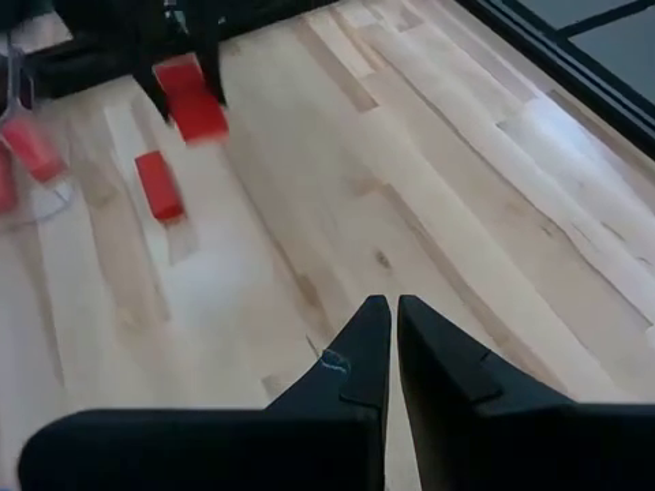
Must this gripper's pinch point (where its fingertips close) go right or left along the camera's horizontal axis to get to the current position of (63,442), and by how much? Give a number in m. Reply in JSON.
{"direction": "left", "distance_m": 0.039}

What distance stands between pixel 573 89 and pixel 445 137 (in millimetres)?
154

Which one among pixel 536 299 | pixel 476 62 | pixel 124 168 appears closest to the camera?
pixel 536 299

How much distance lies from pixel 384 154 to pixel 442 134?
6.5 cm

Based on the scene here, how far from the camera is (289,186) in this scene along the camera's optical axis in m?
0.422

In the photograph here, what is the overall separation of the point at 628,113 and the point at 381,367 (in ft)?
1.540

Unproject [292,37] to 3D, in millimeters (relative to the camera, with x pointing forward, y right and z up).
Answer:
(548, -42, 257)

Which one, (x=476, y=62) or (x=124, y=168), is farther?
(x=476, y=62)

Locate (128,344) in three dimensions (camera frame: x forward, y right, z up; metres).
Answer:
(0.355, -0.153, -0.077)

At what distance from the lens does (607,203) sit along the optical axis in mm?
375

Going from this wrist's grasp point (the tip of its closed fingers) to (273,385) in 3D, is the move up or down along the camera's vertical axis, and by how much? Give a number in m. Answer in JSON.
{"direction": "down", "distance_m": 0.084}

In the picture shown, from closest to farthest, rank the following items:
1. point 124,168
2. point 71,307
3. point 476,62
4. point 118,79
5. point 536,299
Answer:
point 536,299
point 71,307
point 124,168
point 476,62
point 118,79

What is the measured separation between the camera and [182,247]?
0.399m

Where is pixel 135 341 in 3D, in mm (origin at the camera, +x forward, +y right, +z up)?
(355, -148, -75)

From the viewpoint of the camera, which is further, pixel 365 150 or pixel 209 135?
pixel 365 150

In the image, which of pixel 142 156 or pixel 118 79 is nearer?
pixel 142 156

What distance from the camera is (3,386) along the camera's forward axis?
0.348 m

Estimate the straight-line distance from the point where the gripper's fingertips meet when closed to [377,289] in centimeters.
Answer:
25.0

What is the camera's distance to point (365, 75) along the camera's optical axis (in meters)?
0.498

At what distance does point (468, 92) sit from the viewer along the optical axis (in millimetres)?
467

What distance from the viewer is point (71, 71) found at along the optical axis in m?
0.517

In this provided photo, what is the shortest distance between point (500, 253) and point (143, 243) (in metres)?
0.310

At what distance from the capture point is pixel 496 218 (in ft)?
1.247

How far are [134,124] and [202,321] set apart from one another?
25.5 centimetres

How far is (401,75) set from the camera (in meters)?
0.492

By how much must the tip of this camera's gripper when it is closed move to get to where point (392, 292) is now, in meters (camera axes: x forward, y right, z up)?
(0.246, 0.034, -0.020)

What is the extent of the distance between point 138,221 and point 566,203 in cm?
38.8
